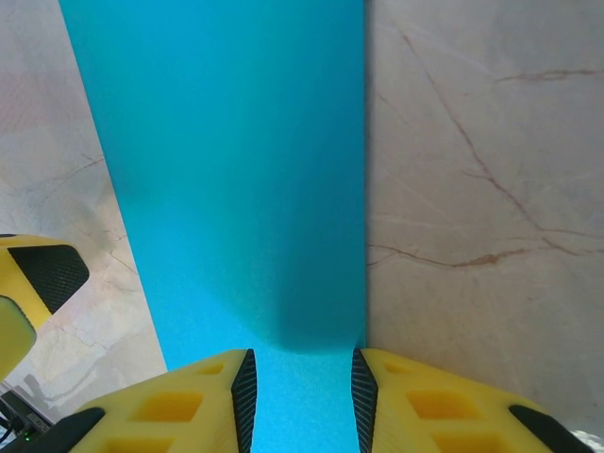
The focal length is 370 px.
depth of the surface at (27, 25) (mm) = 119
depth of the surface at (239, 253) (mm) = 104
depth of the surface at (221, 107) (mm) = 87
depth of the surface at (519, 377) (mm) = 73
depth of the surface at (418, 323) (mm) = 81
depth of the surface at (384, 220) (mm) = 76
